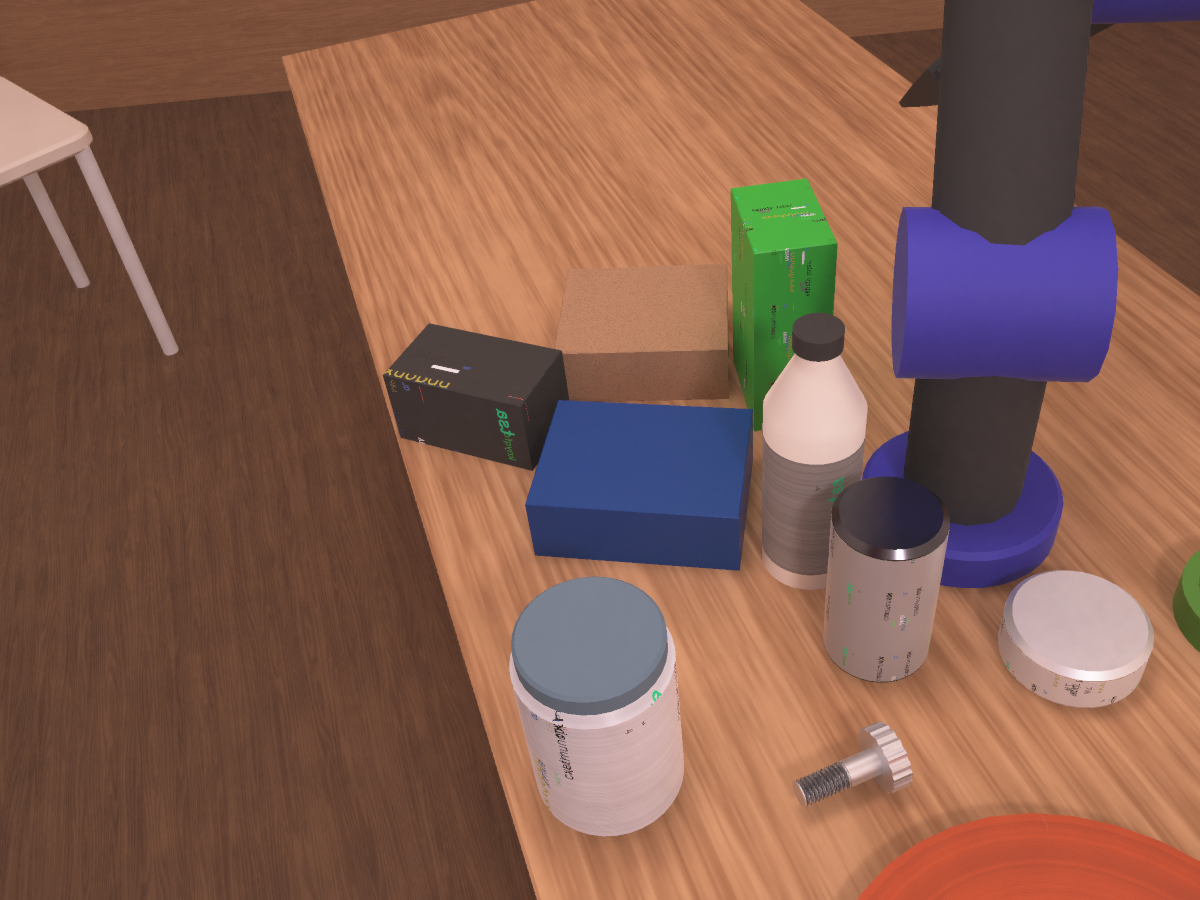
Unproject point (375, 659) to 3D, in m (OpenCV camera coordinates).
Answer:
(-0.315, 0.294, 1.562)

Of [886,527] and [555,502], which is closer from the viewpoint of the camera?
[886,527]

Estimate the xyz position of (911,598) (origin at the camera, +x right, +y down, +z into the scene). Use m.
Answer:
(0.178, 0.085, 0.636)

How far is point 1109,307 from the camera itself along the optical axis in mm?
600

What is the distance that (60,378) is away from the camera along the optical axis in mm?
2130

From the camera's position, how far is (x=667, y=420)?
813 mm

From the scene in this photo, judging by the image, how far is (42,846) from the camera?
139.5 cm

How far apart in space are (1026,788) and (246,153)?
2.576 metres

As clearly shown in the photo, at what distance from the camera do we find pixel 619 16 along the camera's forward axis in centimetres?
151.3

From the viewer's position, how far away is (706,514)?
0.740 meters

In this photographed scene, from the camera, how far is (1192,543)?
29.59 inches

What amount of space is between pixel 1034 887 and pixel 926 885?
0.184 ft

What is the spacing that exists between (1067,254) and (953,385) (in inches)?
3.98

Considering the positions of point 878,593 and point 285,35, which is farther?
point 285,35

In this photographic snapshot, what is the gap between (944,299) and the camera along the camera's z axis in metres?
0.615

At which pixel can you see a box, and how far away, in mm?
[477, 394], 834 mm

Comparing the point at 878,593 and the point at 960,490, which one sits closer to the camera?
the point at 878,593

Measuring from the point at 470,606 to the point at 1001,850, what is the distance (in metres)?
0.367
